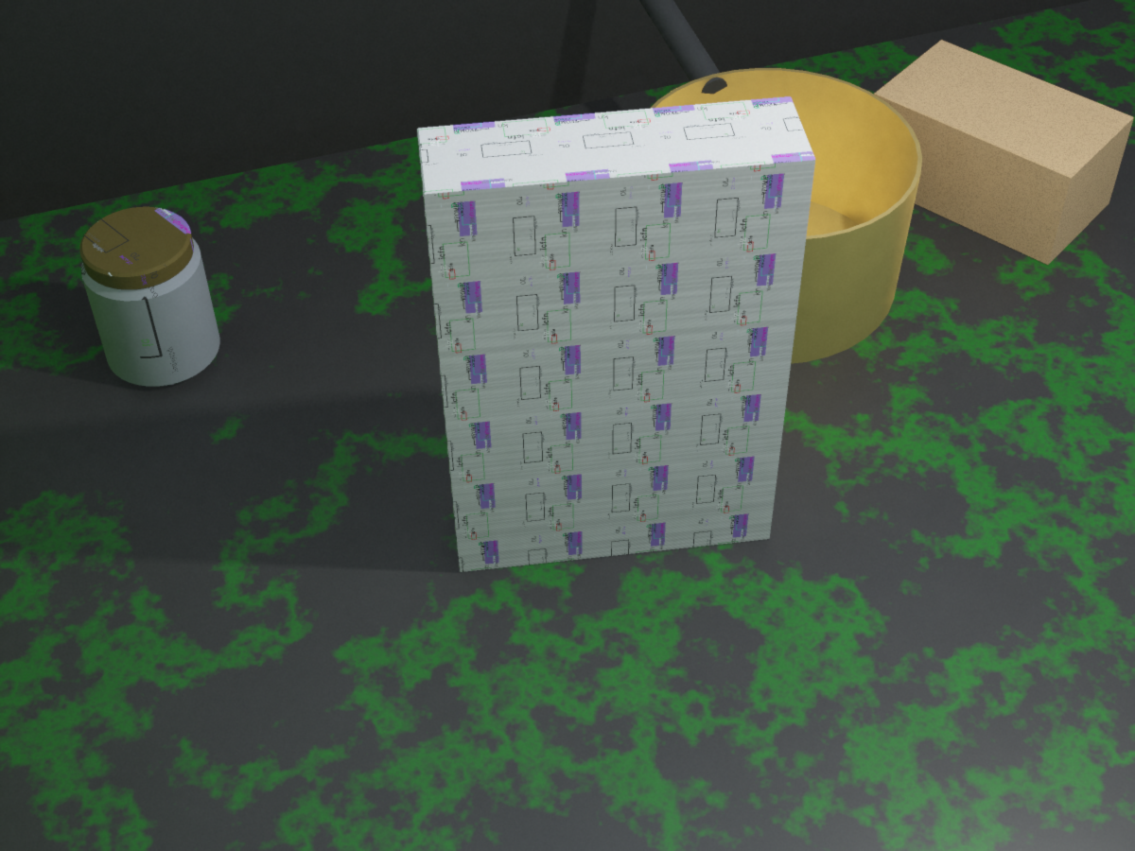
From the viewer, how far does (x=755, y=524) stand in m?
1.003

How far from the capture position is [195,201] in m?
1.265

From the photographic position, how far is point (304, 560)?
3.308 ft

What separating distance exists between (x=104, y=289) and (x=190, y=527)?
170 mm

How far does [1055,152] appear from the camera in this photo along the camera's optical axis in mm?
1160

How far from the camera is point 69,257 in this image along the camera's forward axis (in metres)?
1.219

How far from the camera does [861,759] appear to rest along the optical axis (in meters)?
0.902

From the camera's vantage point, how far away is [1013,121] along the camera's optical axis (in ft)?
3.897

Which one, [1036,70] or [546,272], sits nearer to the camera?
[546,272]

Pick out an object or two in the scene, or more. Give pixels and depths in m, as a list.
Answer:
- box (615,324): 0.866 m

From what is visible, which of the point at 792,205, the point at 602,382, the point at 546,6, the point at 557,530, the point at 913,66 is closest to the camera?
the point at 792,205

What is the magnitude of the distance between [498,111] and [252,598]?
1.880 feet

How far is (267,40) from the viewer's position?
1275 millimetres

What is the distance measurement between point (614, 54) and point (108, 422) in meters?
0.563

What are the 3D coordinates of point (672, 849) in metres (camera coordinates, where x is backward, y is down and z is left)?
(-0.864, 0.229, -0.057)

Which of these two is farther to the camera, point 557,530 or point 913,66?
point 913,66

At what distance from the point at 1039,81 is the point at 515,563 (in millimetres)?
571

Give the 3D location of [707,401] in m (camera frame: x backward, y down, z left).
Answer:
(-0.918, -0.014, -0.080)
